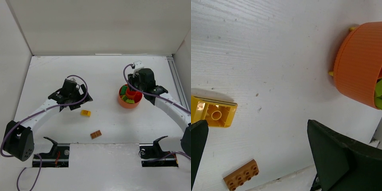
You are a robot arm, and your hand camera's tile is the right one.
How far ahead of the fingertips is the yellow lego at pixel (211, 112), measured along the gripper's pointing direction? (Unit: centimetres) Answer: Around 4.1 cm forward.
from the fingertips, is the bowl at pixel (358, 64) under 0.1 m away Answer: no
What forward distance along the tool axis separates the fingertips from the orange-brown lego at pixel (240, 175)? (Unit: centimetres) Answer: Looks like 0.9 cm.
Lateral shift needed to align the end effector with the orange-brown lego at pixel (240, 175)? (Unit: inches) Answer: I'd say 1.3 in left.
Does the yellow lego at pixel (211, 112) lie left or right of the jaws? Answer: Pretty sure it's left.
